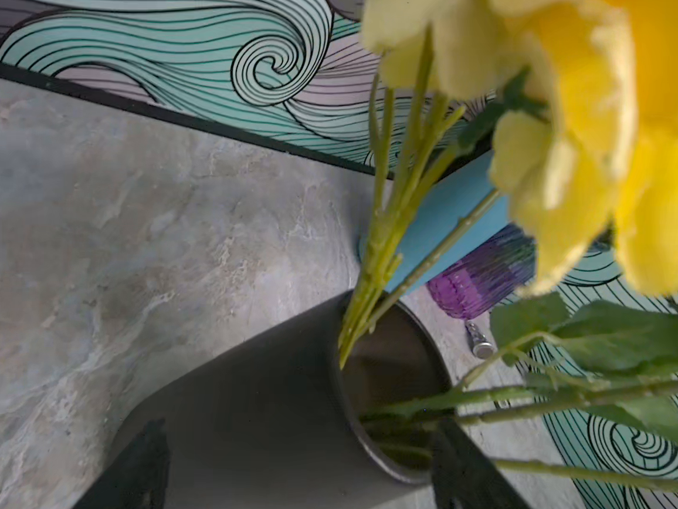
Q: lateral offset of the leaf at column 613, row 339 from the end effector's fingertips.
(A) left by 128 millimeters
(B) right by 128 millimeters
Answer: B
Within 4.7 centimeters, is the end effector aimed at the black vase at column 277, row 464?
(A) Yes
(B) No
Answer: B
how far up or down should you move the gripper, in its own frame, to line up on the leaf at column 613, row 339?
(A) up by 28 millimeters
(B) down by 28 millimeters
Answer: B
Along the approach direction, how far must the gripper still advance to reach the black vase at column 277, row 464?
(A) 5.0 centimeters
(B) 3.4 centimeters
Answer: B
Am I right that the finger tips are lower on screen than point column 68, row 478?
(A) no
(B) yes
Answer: A
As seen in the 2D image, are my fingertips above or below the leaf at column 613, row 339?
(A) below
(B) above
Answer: A
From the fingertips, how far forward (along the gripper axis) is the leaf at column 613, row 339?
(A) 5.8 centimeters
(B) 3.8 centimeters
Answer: A
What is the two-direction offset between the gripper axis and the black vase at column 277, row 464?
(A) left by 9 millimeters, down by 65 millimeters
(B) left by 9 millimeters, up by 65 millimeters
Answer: A
